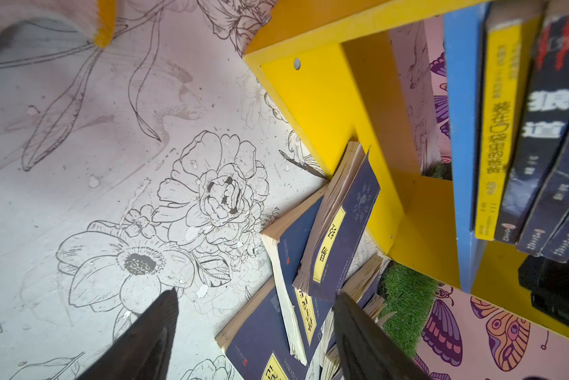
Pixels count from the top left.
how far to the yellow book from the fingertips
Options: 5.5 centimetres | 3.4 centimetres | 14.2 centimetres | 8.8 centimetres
14.2 centimetres
